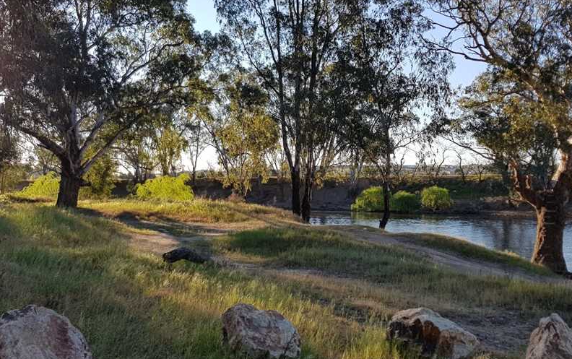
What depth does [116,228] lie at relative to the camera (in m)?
16.3

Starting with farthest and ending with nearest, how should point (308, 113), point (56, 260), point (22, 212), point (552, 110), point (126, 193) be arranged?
1. point (126, 193)
2. point (308, 113)
3. point (552, 110)
4. point (22, 212)
5. point (56, 260)

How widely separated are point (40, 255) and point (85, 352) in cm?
438

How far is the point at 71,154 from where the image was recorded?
74.8ft

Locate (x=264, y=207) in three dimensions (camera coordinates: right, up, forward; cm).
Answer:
(-116, -153, 2613)

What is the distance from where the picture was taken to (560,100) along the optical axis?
20.3 meters

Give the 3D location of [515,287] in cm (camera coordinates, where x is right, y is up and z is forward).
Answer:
(465, -218, 983)

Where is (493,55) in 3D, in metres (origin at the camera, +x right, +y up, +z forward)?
(8.87, 5.31, 20.77)

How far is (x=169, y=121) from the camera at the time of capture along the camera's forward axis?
2565cm

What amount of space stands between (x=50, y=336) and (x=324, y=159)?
2717 cm

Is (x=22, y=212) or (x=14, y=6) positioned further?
(x=22, y=212)

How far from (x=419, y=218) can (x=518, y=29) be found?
29.3 m

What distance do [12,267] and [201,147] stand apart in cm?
5558

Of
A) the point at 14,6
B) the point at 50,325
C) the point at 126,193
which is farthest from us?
the point at 126,193

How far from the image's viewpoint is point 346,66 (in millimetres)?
24360

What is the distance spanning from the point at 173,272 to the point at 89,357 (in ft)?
14.9

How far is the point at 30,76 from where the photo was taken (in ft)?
28.8

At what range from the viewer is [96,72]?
42.2ft

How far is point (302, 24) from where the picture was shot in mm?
24987

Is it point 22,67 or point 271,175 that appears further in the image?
point 271,175

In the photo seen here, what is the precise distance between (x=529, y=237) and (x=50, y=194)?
36.2 m

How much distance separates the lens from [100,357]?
3.38m

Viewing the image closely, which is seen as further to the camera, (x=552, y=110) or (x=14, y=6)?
(x=552, y=110)
